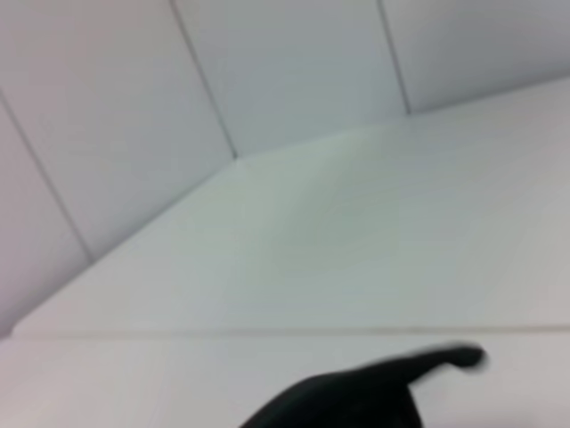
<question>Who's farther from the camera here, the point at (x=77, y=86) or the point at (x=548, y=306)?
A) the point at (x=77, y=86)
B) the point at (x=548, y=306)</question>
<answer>A) the point at (x=77, y=86)</answer>
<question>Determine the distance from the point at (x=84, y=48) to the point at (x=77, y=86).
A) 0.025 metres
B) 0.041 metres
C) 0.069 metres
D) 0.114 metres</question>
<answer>C) 0.069 metres</answer>
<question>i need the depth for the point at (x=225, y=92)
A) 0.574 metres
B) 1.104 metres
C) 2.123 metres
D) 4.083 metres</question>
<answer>B) 1.104 metres</answer>
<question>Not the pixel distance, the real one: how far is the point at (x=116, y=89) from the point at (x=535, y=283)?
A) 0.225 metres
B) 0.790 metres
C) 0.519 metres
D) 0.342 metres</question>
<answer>B) 0.790 metres</answer>
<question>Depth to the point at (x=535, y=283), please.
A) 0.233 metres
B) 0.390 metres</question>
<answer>B) 0.390 metres</answer>
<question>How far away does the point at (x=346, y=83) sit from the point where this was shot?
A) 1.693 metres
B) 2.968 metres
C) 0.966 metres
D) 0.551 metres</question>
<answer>C) 0.966 metres</answer>
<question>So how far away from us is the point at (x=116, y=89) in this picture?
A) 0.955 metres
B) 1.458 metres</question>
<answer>A) 0.955 metres</answer>
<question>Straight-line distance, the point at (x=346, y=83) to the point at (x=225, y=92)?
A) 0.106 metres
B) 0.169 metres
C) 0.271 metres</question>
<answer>C) 0.271 metres</answer>
